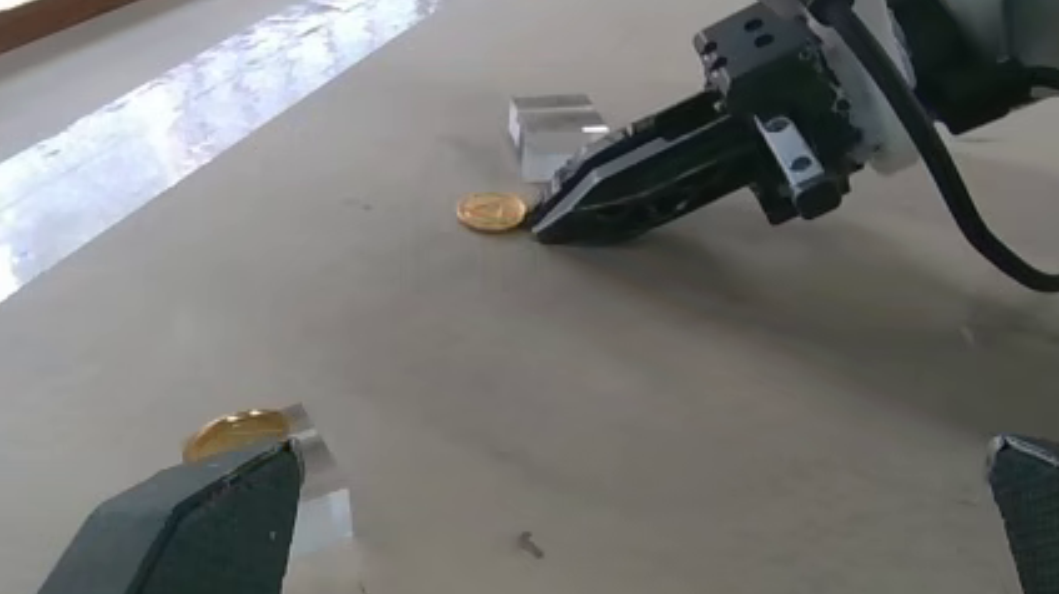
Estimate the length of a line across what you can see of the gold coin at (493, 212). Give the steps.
True size ≈ 2.2 cm
Opposite edges: (458, 212), (525, 212)
Size in pixels = 525 - 458 = 67 px
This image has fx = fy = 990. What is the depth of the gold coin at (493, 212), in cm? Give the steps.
Distance from the camera = focal length · true size / size in pixels = 990 · 2.2 / 67 = 32.5 cm
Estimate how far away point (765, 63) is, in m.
0.27
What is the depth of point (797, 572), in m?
0.23
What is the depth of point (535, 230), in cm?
31.9
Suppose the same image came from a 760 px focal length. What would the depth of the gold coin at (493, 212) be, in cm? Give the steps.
Distance from the camera = focal length · true size / size in pixels = 760 · 2.2 / 67 = 25.0 cm
